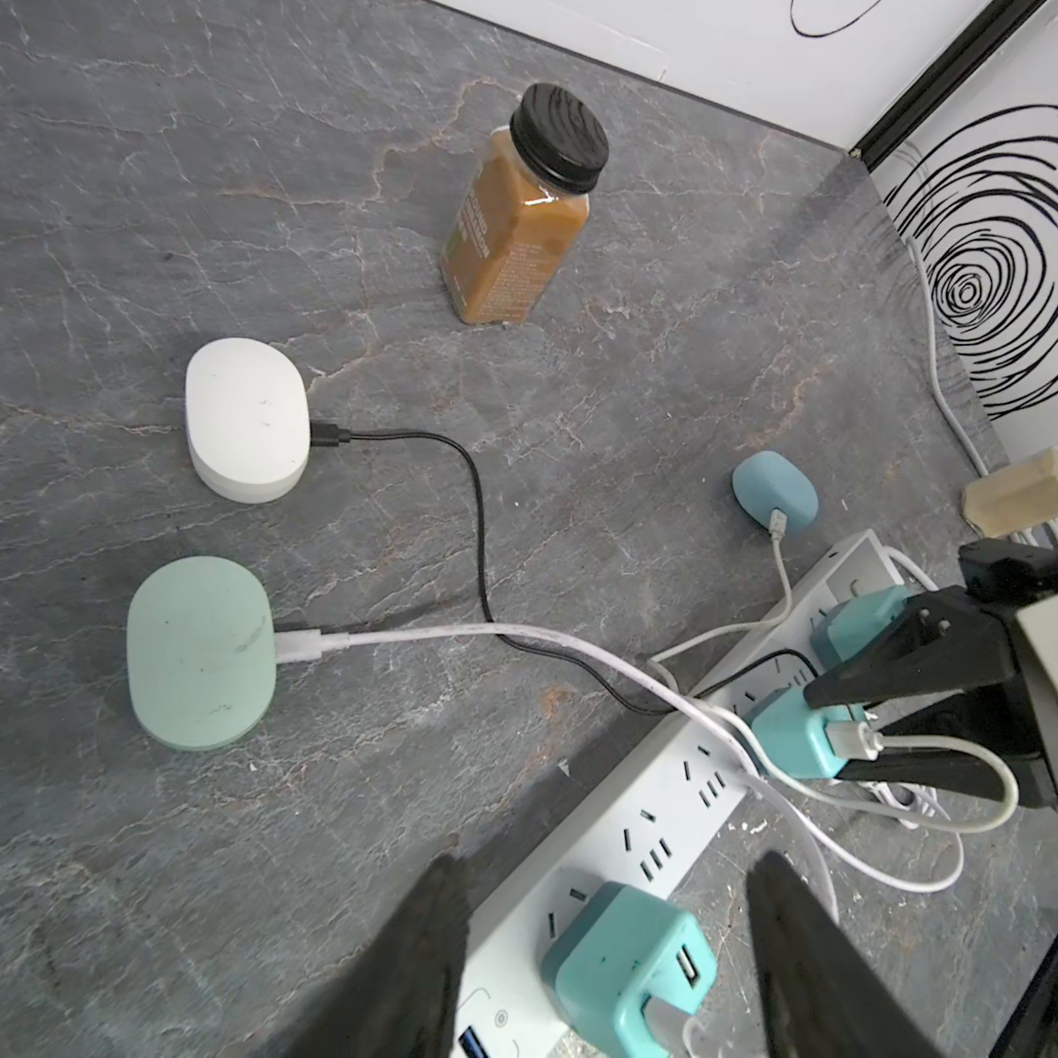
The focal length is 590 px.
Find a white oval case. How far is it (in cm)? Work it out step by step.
Pixel: (246, 415)
Edge pixels: (242, 338), (252, 503)
Size in pixels = √((252 − 242)² + (503 − 338)²) = 165 px
Physical size ≈ 6.1 cm
Distance = focal length × physical size ÷ size in pixels = 590 × 6.1 ÷ 165 = 21.8 cm
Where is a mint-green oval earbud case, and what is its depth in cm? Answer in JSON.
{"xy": [199, 650], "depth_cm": 19.2}
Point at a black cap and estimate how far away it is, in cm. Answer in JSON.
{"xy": [561, 138], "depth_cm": 25.0}
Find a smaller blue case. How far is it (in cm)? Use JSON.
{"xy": [772, 489], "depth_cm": 38.7}
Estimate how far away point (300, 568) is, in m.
0.240
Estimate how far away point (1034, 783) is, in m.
0.227
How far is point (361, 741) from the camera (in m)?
0.230
